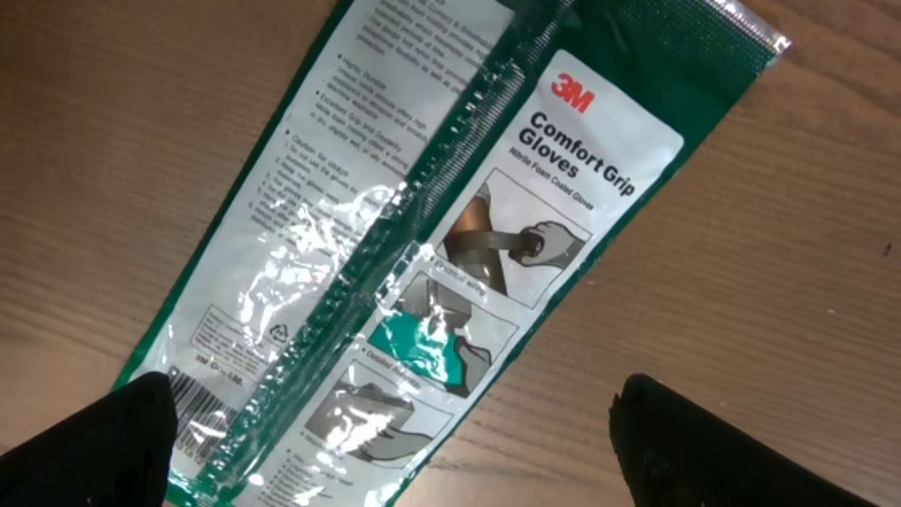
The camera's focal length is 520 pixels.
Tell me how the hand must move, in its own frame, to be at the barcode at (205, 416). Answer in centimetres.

7.9 centimetres left, 10.3 centimetres down, 9.3 centimetres forward

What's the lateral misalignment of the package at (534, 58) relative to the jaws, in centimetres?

5.0 centimetres right

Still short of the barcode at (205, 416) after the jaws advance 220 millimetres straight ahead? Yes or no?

no

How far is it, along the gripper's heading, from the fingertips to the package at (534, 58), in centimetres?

11.4 centimetres

